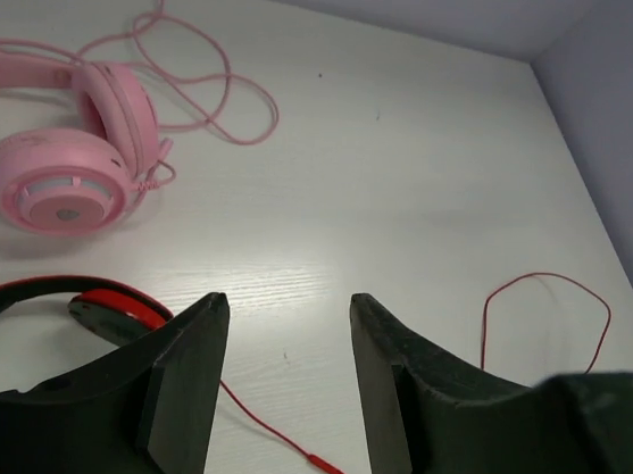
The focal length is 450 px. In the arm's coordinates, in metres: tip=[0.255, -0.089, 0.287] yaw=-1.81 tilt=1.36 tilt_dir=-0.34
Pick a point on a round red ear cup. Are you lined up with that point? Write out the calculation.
Round red ear cup: pixel (117, 318)
Going straight down, the gripper lands at: (163, 402)
Offset right in the image: about -0.048 m
Offset up in the image: about 0.050 m
Image right, in the arm's axes = (cos(yaw), sin(yaw)) = (cos(-1.81), sin(-1.81)) = (-0.237, -0.972)
Image up, in the arm's axes = (-sin(yaw), cos(yaw)) = (0.972, -0.237)
Move = offset right * image right + offset up * image up = -0.048 * (-0.237, -0.972) + 0.050 * (0.972, -0.237) = (0.060, 0.035) m
Goal = tip + move = (0.255, -0.089) + (0.060, 0.035) = (0.315, -0.054) m
Distance to move = sqrt(0.060^2 + 0.035^2) = 0.069 m
Lined up (within 0.02 m)? 0.069 >= 0.02, so no
